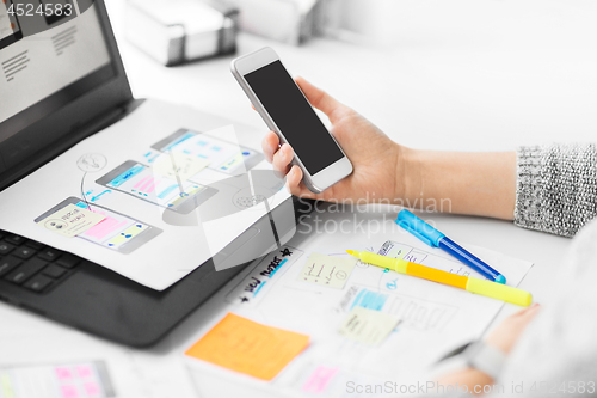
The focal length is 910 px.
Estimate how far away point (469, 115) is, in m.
0.93
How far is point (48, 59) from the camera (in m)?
0.80
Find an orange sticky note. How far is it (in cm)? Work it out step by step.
Location: (248, 347)
Endpoints: (191, 347), (302, 349)
Apparent size = sqrt((302 - 191)^2 + (349 - 347)^2) = 111 px
Physical size: about 7.8 cm
Distance = focal length * physical size / apparent size = 910 * 7.8 / 111 = 63.9 cm
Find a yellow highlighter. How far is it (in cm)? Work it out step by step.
Location: (447, 279)
Endpoints: (346, 250), (530, 300)
Apparent size = sqrt((530 - 346)^2 + (300 - 250)^2) = 191 px
Physical size: about 14.1 cm
Distance = focal length * physical size / apparent size = 910 * 14.1 / 191 = 67.2 cm
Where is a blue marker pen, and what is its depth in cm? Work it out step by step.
Location: (445, 244)
Endpoints: (398, 214), (505, 282)
Apparent size = sqrt((505 - 398)^2 + (282 - 214)^2) = 127 px
Physical size: about 10.2 cm
Distance = focal length * physical size / apparent size = 910 * 10.2 / 127 = 73.1 cm
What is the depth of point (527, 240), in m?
0.74
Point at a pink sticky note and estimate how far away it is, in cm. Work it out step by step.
Location: (319, 379)
Endpoints: (305, 391), (334, 367)
Apparent size = sqrt((334 - 305)^2 + (391 - 367)^2) = 38 px
Physical size: about 2.6 cm
Distance = focal length * physical size / apparent size = 910 * 2.6 / 38 = 62.3 cm
